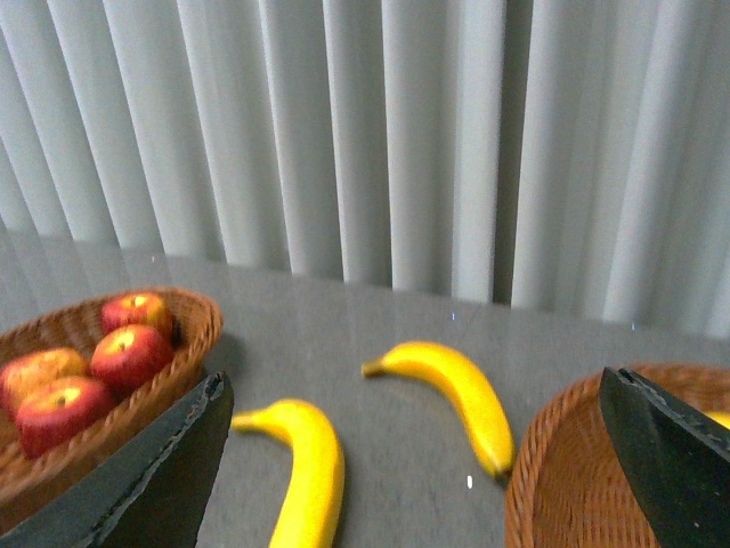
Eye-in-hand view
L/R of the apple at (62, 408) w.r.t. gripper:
left
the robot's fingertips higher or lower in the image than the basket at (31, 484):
higher
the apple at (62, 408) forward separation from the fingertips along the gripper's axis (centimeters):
18.1
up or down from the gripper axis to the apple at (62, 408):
down
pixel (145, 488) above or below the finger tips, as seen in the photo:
below
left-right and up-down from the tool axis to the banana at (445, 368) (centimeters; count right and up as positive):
6.6, -21.6
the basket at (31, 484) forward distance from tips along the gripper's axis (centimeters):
10.8
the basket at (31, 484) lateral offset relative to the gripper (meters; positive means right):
-0.223
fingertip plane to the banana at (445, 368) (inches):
10.0
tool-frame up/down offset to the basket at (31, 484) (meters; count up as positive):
-0.189
